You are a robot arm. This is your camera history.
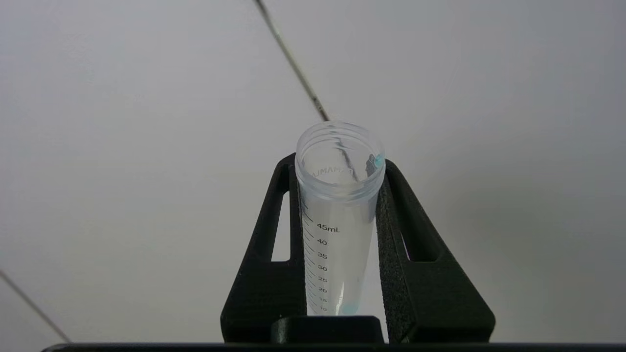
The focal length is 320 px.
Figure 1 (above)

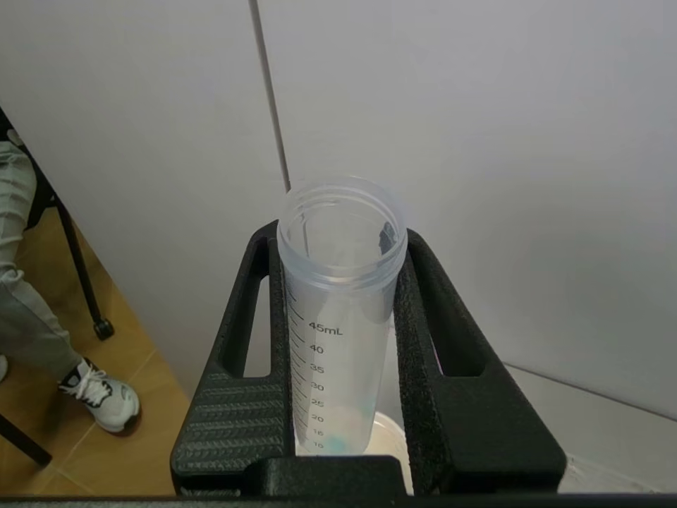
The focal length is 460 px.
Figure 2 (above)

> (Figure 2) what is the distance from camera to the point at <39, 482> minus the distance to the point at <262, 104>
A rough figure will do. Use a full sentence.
The depth offset of the point at <39, 482> relative to the point at <262, 104> is 79 centimeters.
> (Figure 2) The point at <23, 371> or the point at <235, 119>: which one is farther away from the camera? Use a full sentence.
Of the pair the point at <23, 371> and the point at <235, 119>, the one farther out is the point at <23, 371>.
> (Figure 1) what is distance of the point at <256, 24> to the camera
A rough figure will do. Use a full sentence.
The distance between the camera and the point at <256, 24> comes out to 28 centimeters.
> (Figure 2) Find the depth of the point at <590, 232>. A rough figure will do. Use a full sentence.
The estimated depth of the point at <590, 232> from the camera is 31 centimeters.
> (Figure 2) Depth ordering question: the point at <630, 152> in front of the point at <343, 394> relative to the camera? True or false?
False.
